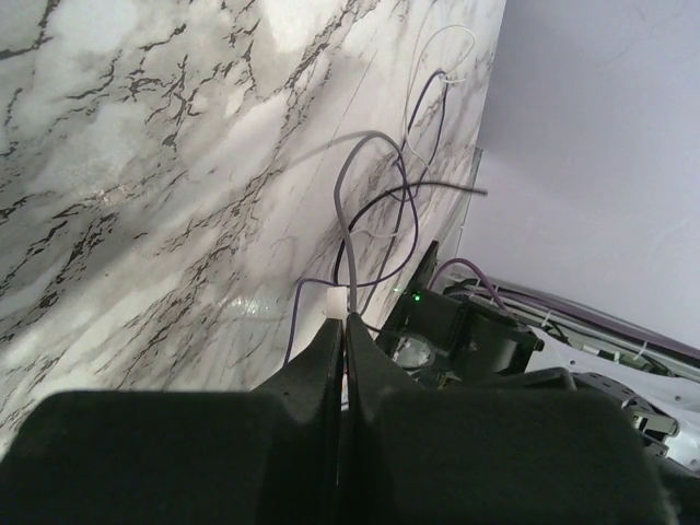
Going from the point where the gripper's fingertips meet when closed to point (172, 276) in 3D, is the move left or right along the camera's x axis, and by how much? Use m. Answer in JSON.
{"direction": "left", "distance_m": 0.055}

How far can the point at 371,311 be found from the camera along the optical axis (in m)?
0.40

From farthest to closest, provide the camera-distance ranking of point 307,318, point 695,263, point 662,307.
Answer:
1. point 662,307
2. point 695,263
3. point 307,318

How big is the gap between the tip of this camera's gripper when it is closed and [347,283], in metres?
0.16

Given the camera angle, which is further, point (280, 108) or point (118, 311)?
point (280, 108)

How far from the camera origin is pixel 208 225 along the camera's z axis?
155mm

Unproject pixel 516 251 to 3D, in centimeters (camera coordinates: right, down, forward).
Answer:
(30.2, -2.4, 77.3)

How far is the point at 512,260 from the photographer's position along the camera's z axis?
792mm

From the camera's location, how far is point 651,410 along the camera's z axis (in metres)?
0.32

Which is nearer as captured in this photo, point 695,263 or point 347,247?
point 347,247

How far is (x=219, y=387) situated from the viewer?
20.0 centimetres

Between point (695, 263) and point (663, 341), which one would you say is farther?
point (663, 341)

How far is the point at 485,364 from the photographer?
45.9 centimetres

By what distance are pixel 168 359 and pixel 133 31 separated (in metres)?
0.11

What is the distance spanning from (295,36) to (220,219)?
0.246 feet

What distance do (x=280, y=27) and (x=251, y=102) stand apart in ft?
0.09

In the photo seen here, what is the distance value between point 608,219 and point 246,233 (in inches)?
25.77

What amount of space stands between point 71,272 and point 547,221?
0.72 meters

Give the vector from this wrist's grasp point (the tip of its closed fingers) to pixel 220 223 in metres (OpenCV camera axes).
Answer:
(-0.042, -0.033, 0.010)

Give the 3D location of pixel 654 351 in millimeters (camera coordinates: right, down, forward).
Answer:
(545, 157, 757)

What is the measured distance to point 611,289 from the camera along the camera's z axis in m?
0.73

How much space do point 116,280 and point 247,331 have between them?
8.7 cm

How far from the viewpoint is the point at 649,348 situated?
29.86 inches

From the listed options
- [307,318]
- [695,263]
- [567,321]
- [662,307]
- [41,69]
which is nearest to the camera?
[41,69]

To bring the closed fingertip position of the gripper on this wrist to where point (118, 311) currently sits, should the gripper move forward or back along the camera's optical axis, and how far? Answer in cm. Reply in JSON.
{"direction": "back", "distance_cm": 1.9}

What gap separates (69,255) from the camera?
0.11m

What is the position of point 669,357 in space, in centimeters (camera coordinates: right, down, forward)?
(56.6, 16.5, 74.9)
